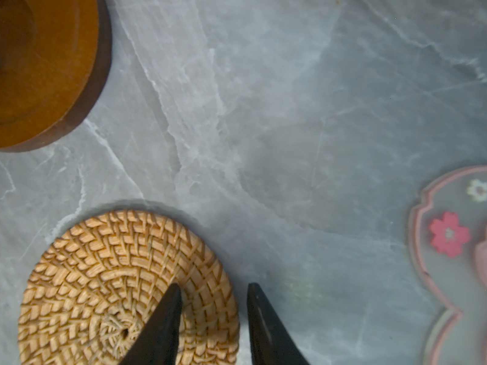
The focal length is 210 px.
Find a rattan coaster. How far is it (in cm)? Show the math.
Location: (118, 284)
Endpoints: (26, 287), (232, 287)
Size in pixels = 232 - 26 = 206 px
Physical size ≈ 10.2 cm
Depth = focal length * physical size / size in pixels = 210 * 10.2 / 206 = 10.4 cm
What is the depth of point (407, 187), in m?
0.098
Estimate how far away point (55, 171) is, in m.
0.109
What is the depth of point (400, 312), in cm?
9.8
